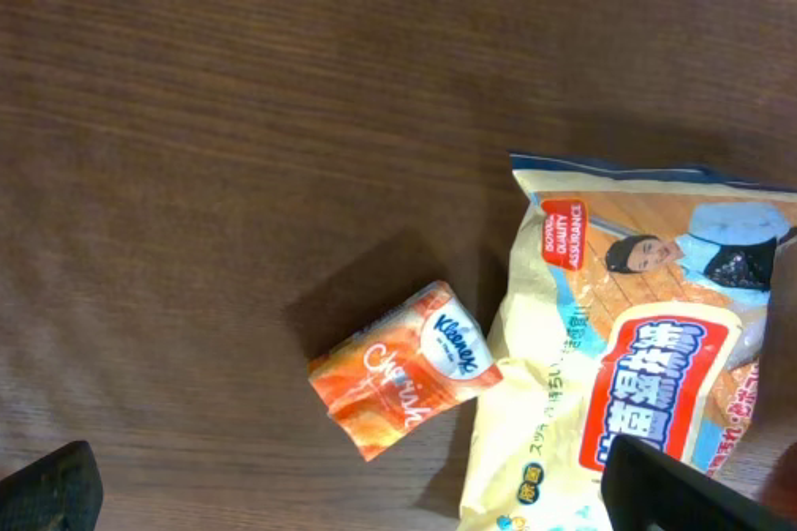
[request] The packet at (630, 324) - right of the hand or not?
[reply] Yes
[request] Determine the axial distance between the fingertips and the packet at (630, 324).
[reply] 117 mm
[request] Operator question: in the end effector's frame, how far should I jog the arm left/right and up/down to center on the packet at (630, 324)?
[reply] Right 117 mm / down 38 mm
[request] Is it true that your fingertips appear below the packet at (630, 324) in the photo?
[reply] Yes
